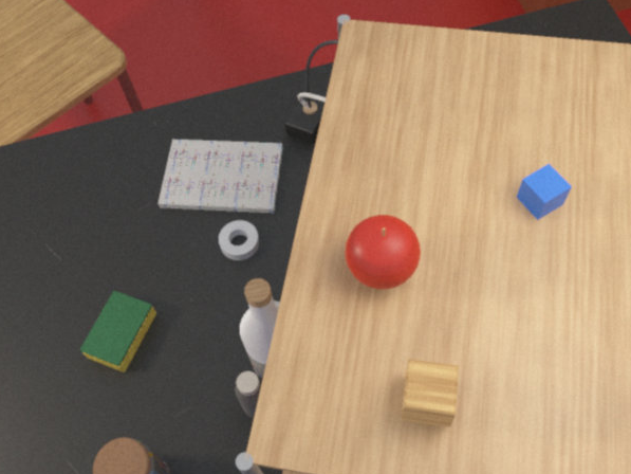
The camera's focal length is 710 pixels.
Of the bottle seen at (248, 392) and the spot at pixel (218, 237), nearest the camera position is the bottle seen at (248, 392).
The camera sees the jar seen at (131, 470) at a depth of 0.91 meters.
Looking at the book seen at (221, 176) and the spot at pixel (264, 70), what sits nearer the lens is the book seen at (221, 176).
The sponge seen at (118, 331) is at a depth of 1.10 meters.
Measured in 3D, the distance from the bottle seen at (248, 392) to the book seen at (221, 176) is 0.44 meters.
